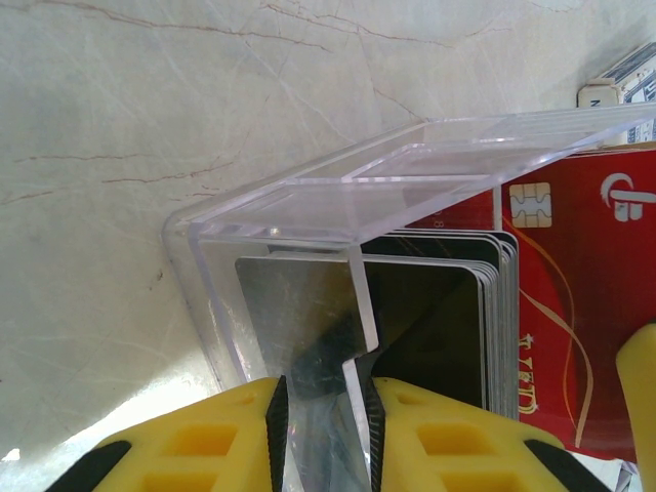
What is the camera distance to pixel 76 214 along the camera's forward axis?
80 mm

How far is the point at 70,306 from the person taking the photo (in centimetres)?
8.3

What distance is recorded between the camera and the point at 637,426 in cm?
8.6

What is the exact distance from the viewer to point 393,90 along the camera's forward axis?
0.413ft

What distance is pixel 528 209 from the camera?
94 millimetres

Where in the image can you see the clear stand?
(309,196)

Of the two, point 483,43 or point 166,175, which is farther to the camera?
point 483,43

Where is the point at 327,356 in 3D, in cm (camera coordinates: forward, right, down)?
(9.4, 0.1, 2.5)

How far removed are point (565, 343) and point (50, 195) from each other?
0.398 feet

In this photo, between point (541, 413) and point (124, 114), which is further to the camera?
point (541, 413)

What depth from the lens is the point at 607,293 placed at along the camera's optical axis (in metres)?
0.092

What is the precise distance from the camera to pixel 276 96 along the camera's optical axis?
102mm

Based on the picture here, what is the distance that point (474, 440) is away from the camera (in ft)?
0.219

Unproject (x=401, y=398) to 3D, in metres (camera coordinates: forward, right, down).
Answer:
(0.078, 0.015, 0.029)

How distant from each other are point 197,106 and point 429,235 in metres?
0.058

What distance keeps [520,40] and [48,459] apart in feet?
0.679

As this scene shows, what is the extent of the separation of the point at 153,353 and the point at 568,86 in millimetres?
218

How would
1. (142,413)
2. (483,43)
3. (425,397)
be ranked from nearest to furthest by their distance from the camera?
(425,397), (142,413), (483,43)
